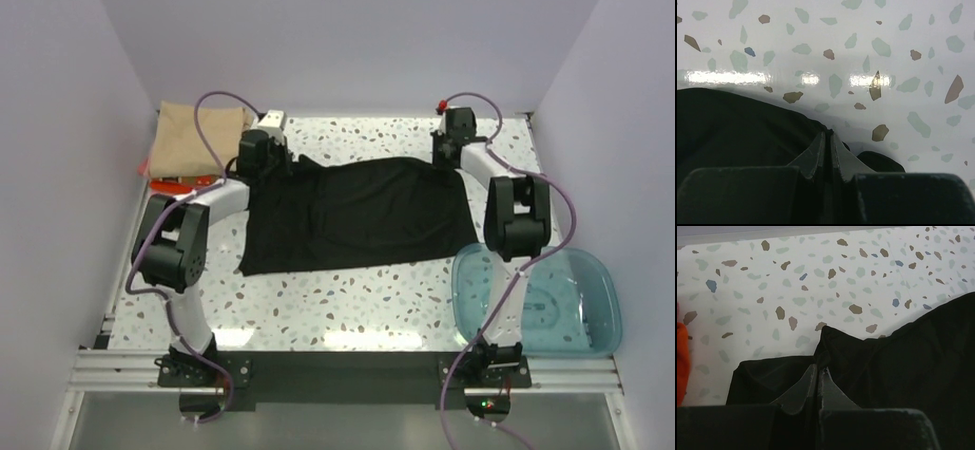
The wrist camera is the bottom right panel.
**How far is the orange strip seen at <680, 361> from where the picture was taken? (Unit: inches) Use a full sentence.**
The photo places the orange strip seen at <680, 361> at a depth of 8.0 inches.

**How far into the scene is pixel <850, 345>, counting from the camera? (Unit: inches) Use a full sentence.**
Pixel <850, 345> sits 9.6 inches from the camera.

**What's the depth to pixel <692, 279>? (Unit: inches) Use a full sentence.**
Seen from the camera, pixel <692, 279> lies at a depth of 9.8 inches.

